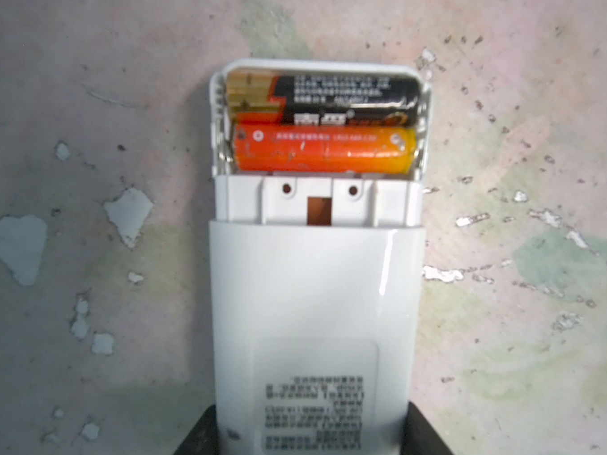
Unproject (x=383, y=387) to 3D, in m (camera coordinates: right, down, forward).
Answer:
(0.021, 0.040, 0.077)

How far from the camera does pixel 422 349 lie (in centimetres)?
10.3

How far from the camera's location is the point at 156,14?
9.0cm

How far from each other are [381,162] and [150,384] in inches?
3.93

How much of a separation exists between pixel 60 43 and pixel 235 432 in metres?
0.113

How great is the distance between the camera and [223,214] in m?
0.074

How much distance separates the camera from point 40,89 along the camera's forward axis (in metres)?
0.091

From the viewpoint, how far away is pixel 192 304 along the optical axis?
0.099 m

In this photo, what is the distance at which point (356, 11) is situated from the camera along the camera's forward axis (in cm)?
9.1

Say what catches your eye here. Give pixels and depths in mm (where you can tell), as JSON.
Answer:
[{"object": "black battery", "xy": [327, 96], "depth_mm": 72}, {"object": "white remote", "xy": [316, 284]}, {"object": "orange battery", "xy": [322, 149], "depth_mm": 72}]

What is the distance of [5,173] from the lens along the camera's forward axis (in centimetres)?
9.3

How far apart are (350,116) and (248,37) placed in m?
0.042

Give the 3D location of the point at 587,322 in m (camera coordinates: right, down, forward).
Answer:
(0.101, 0.032, 0.103)

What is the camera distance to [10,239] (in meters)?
0.095

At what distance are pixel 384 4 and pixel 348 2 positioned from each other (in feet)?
0.034
